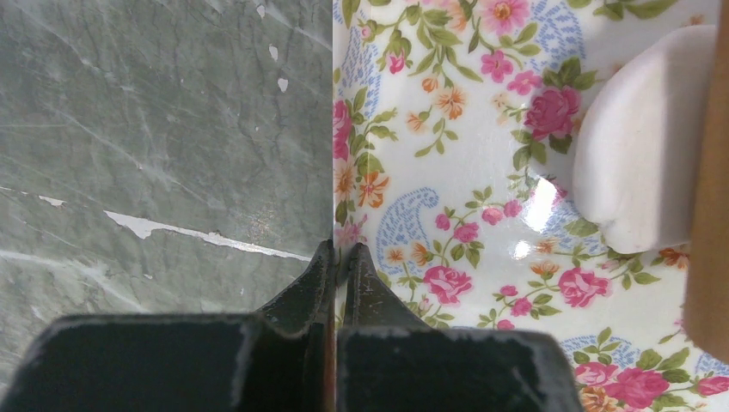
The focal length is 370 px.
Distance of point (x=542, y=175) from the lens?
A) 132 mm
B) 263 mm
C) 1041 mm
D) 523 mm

A

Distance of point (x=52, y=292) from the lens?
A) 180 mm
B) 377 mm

A

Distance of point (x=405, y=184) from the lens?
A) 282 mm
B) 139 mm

B

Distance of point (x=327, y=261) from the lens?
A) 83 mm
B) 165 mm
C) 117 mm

C

